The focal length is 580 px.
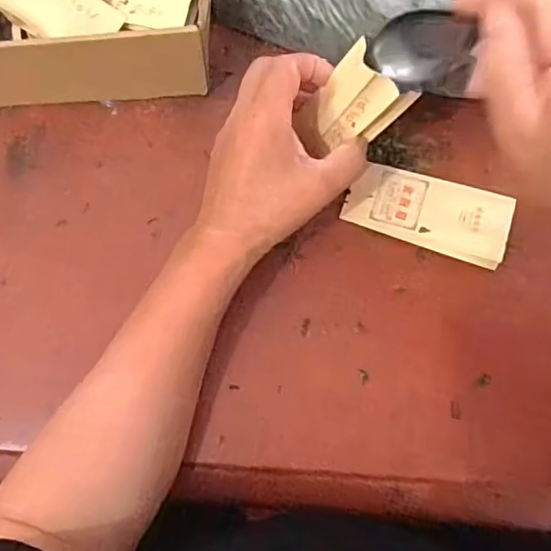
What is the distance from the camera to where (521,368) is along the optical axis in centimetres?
41.4

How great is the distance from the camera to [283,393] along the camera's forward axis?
407 mm

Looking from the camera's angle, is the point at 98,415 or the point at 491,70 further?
the point at 98,415

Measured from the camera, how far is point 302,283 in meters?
0.42

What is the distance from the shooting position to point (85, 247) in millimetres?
418

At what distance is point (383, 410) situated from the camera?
411mm

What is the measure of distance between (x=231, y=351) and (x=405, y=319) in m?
0.12

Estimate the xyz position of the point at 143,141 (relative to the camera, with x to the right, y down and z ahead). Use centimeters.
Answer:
(-10.4, -10.6, 43.8)

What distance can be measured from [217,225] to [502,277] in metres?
0.20

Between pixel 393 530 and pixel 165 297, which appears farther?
pixel 393 530

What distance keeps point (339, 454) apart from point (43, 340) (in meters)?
0.22

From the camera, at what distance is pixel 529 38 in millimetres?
242

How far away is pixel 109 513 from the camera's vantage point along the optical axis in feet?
1.10

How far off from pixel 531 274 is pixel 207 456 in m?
0.25

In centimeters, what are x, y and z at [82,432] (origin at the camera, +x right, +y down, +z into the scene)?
(-10.9, 8.7, 32.9)

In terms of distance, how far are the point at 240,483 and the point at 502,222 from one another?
0.803 ft

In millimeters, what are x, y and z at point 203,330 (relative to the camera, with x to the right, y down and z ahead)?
(-44, 32, 355)

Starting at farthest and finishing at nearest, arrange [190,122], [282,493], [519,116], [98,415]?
[190,122]
[282,493]
[98,415]
[519,116]

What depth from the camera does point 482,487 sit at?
0.40 metres

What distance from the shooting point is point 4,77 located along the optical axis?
0.45 meters

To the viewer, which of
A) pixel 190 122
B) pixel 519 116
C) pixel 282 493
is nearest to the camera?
pixel 519 116

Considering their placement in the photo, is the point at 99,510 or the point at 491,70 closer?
the point at 491,70

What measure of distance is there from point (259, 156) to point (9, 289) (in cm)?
21.2
